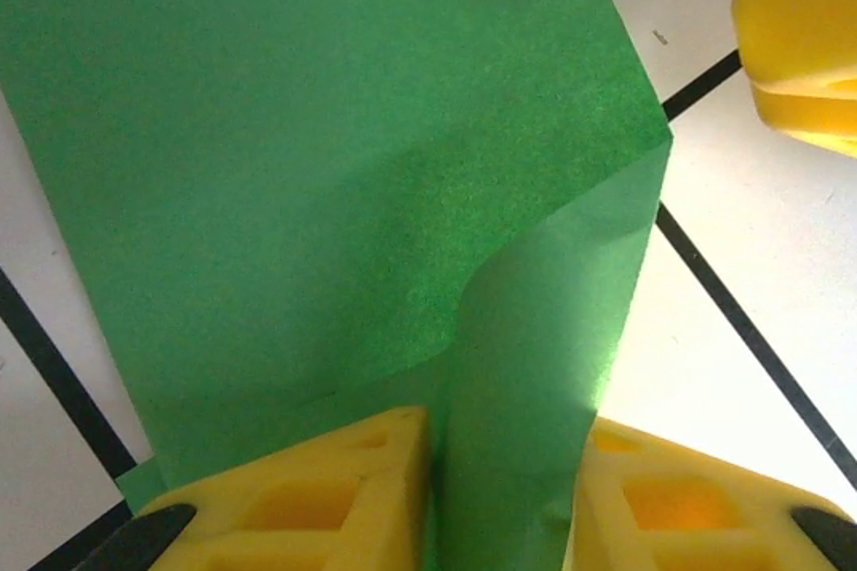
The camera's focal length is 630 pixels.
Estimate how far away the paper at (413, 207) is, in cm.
10.9
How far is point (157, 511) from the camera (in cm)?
6.4
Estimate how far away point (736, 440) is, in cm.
11.8
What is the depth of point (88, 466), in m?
0.10
